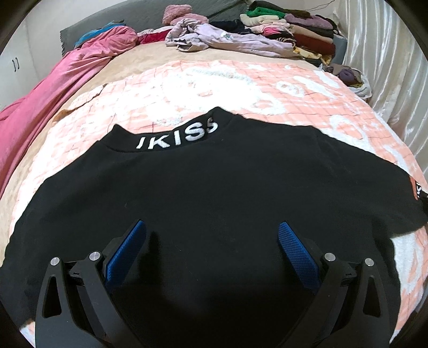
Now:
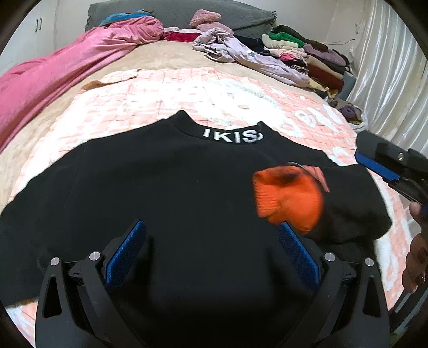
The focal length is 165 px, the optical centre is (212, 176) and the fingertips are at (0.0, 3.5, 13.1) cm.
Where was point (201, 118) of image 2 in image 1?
[148, 123]
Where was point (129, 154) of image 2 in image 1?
[68, 188]
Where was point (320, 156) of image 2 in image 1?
[307, 134]
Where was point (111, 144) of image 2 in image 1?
[59, 180]
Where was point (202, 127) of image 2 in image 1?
[139, 136]
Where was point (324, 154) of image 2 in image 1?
[314, 129]
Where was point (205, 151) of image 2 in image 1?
[133, 168]
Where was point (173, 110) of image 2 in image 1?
[122, 122]
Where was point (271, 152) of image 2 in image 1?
[227, 145]
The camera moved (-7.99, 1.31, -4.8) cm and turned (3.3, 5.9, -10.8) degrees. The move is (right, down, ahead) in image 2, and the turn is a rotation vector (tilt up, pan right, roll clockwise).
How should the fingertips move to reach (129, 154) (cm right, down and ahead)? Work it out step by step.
Match in image 1: (68, 188)
Lens distortion: too large to triangulate
Depth by eye ≈ 15.6 cm
Right of the camera ≈ -8.8 cm
Down from the camera ≈ -2.2 cm
From the fingertips = (right, down, depth) − fingertips = (-8.8, -2.2, 15.6) − (0.0, 3.5, 13.1) = (-8.8, -5.7, 2.5) cm
Would closing now pinch that exact spot? no
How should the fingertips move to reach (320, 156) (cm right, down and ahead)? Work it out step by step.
Match in image 1: (307, 134)
Lens distortion: too large to triangulate
Depth by eye ≈ 24.0 cm
Right of the camera ≈ 18.7 cm
Down from the camera ≈ -3.4 cm
From the fingertips = (right, down, depth) − fingertips = (18.7, -3.4, 24.0) − (0.0, 3.5, 13.1) = (18.7, -6.9, 10.9) cm
Would closing now pinch that exact spot? no
